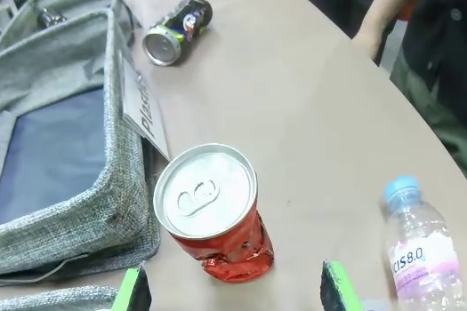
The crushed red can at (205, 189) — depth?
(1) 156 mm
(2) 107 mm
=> 1
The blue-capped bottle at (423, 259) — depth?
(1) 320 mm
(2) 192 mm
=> 2
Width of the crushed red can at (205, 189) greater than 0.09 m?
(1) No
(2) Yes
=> 1
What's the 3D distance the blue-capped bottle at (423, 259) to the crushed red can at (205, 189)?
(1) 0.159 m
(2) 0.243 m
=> 1
